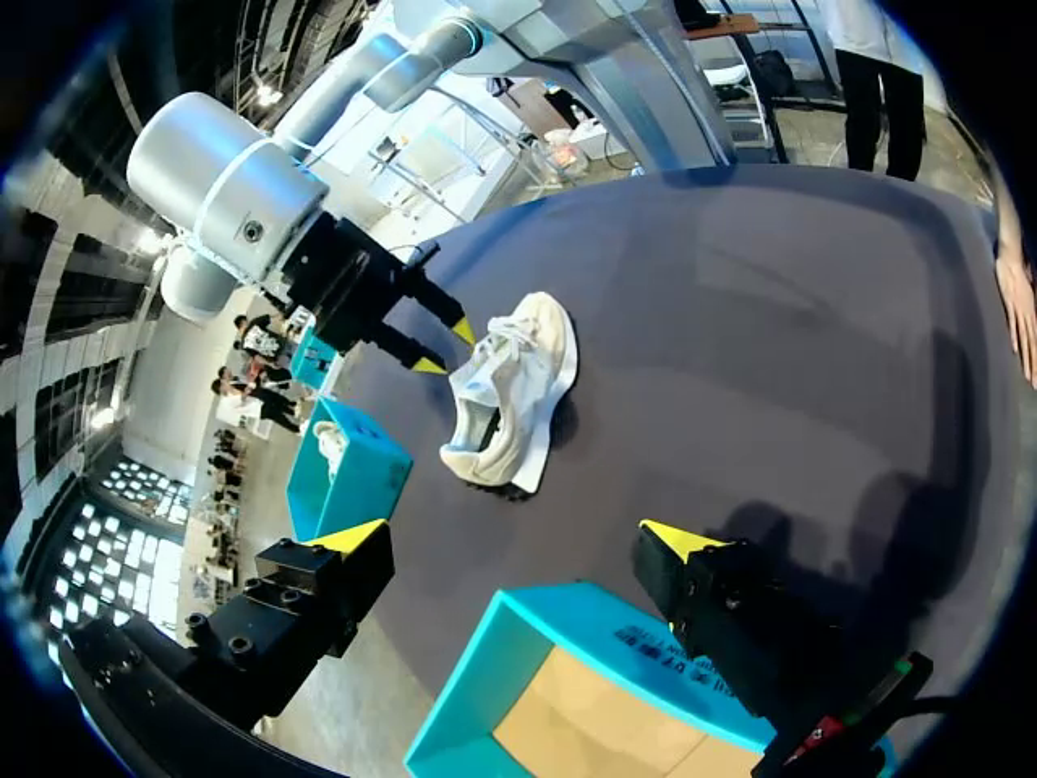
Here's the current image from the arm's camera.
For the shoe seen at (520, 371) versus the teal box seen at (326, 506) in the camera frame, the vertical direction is up.
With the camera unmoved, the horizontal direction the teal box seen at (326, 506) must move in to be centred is right.
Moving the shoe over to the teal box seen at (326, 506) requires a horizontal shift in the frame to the left.
